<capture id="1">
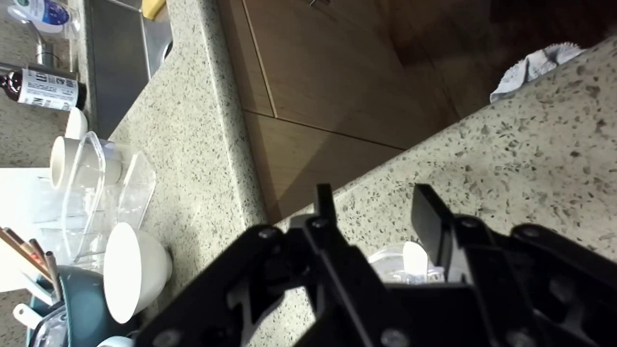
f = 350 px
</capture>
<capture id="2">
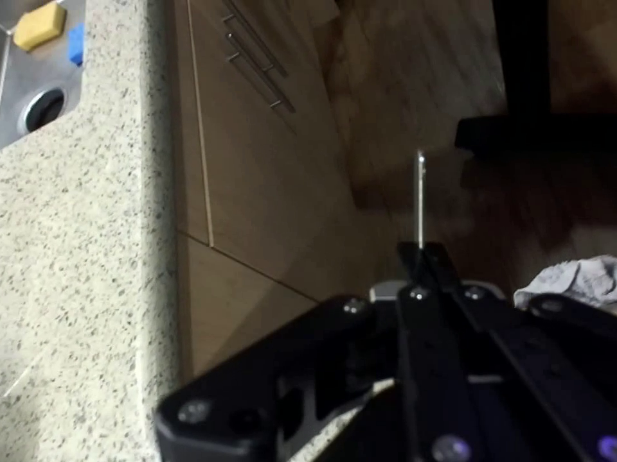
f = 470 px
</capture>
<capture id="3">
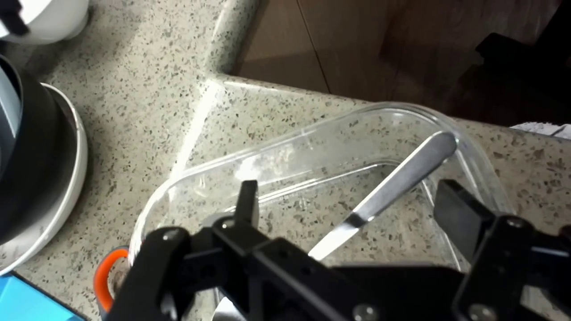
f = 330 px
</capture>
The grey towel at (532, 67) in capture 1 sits 0.283 metres from the camera.
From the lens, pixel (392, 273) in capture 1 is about 0.259 metres away.
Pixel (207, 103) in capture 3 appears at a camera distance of 0.279 metres.
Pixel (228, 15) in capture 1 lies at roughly 0.546 metres from the camera.
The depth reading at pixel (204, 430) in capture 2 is 0.083 metres.
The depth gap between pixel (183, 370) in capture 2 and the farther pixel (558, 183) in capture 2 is 0.734 metres.
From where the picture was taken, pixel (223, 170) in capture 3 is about 0.256 metres away.
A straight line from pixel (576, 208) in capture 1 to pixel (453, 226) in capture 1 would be 0.113 metres long.
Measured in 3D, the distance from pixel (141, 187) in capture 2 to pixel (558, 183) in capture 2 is 1.011 metres.
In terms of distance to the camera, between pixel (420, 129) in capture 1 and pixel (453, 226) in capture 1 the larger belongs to pixel (420, 129) in capture 1.
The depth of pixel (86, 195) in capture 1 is 0.622 metres.
